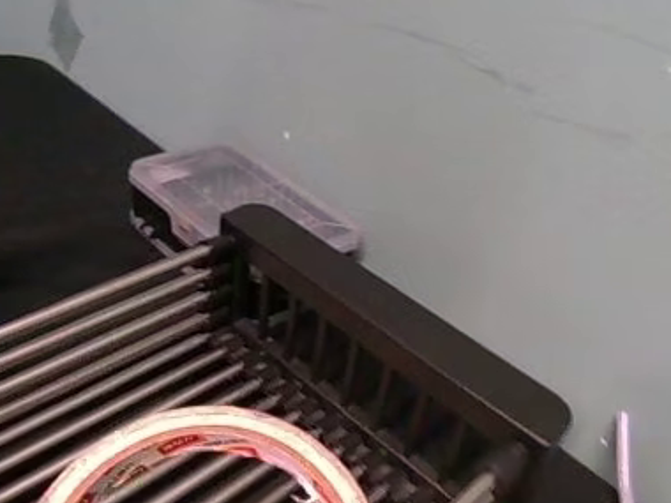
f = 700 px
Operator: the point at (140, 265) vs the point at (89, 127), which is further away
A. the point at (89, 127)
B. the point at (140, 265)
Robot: A. the point at (89, 127)
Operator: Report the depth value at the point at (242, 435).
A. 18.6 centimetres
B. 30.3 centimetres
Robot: A. 18.6 centimetres
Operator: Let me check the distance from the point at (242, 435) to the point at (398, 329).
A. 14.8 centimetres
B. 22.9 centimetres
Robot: A. 14.8 centimetres
